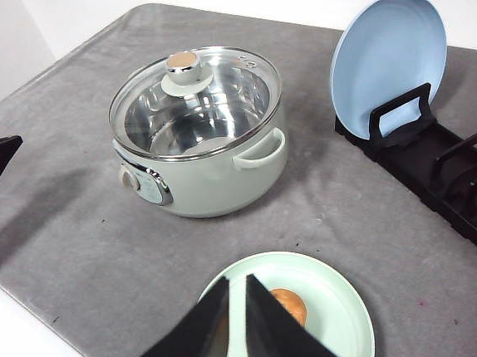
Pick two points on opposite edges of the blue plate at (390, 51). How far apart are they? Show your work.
Actual span ≈ 18.8 cm
Edges: (332, 94), (443, 26)
Span in the image = √((443 - 332)² + (94 - 26)²) = 130 px
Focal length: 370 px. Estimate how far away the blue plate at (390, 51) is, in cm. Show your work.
Depth = focal length × actual span / span in the image = 370 × 18.8 / 130 = 53.5 cm
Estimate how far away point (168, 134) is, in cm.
60.0
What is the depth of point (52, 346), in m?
0.47
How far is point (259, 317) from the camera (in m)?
0.09
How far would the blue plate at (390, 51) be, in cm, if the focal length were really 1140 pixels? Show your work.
Depth = focal length × actual span / span in the image = 1140 × 18.8 / 130 = 164.9 cm
